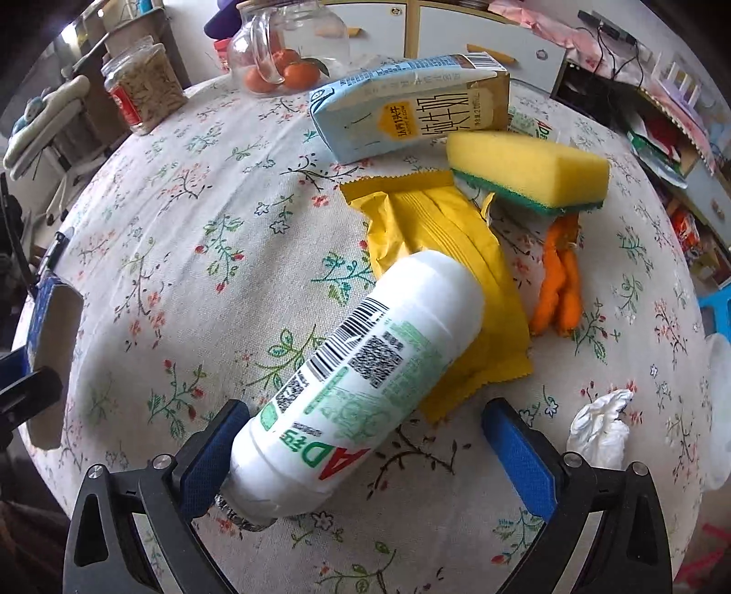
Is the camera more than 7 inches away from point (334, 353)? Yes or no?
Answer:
No.
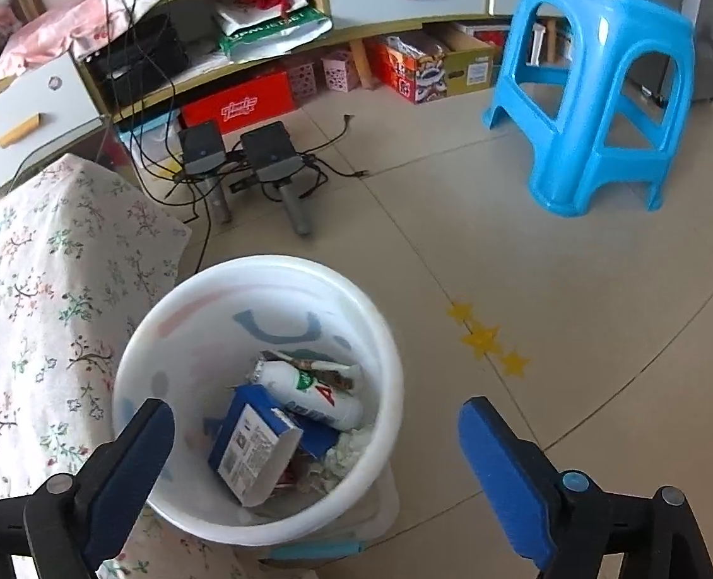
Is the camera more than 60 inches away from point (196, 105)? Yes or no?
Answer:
No.
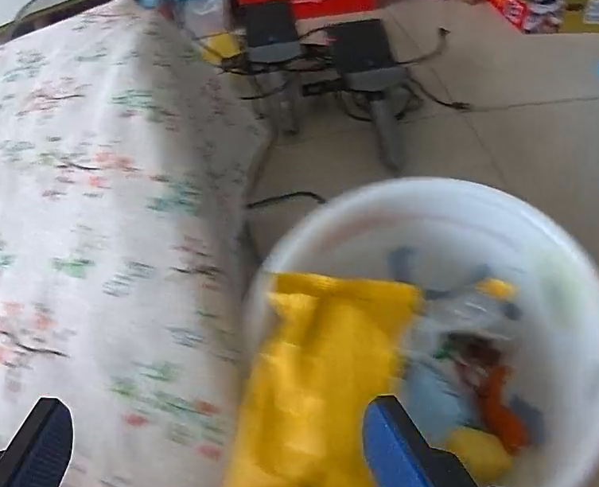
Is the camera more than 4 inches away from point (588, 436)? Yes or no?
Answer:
Yes.
